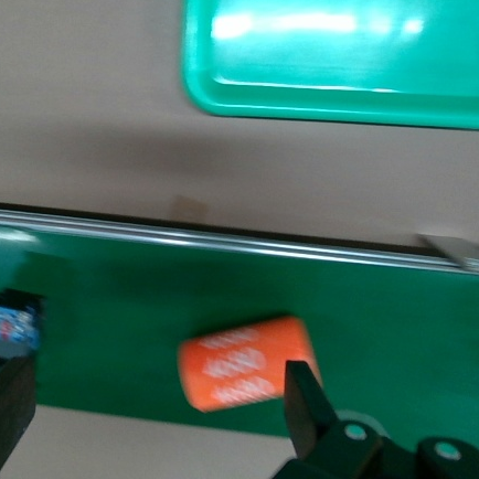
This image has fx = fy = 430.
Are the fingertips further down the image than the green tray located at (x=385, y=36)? yes
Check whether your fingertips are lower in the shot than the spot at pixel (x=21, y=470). no
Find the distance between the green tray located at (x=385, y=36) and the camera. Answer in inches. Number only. 11.9
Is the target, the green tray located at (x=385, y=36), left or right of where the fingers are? right
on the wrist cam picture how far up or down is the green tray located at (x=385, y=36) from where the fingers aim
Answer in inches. up by 6.7
